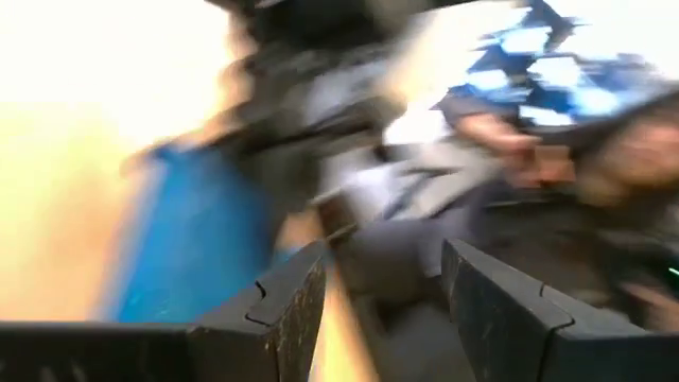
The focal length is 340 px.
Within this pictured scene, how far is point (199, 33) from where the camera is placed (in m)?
0.529

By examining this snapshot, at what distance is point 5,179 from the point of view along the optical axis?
9.57 inches

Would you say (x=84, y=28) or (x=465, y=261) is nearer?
(x=465, y=261)

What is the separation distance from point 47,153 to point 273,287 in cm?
30.4

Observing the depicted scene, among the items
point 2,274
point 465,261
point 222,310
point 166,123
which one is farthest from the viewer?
point 166,123

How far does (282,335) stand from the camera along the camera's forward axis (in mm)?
63

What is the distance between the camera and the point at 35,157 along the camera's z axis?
26.5 centimetres

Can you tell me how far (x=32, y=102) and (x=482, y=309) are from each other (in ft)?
1.246

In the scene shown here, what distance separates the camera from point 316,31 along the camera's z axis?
9.13 inches

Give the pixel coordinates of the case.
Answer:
[191, 233]

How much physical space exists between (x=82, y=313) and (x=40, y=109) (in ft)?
0.613

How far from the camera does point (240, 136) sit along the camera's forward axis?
22.3 centimetres

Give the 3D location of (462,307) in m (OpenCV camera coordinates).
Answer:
(0.031, 0.029, 0.088)

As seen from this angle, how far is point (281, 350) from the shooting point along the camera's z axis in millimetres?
63

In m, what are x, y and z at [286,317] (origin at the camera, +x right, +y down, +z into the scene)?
(-0.010, 0.023, 0.064)

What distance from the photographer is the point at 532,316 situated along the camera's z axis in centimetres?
6.0

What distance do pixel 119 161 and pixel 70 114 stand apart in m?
0.061

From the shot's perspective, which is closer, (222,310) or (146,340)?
(146,340)
